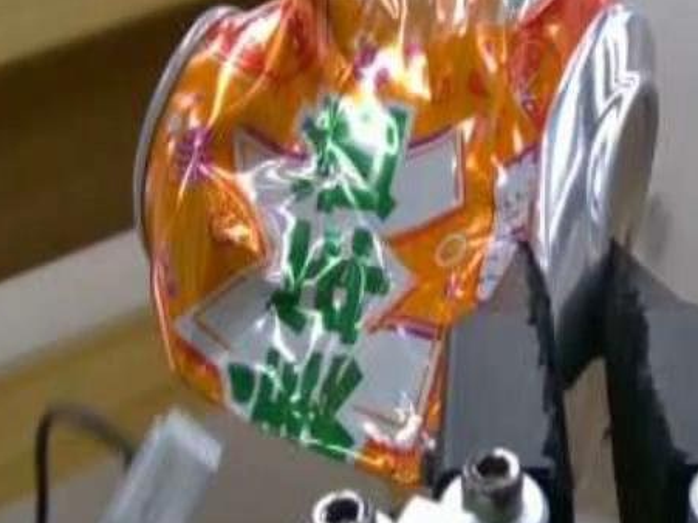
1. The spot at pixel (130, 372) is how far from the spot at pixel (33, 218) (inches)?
Approx. 15.0 in
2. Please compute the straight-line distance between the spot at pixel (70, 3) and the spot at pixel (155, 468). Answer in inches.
Approx. 20.7 in
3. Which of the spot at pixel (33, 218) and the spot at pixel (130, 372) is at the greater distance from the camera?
The spot at pixel (33, 218)
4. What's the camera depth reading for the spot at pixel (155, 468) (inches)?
Approx. 11.3 in
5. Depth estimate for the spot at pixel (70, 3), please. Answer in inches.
Approx. 28.8 in
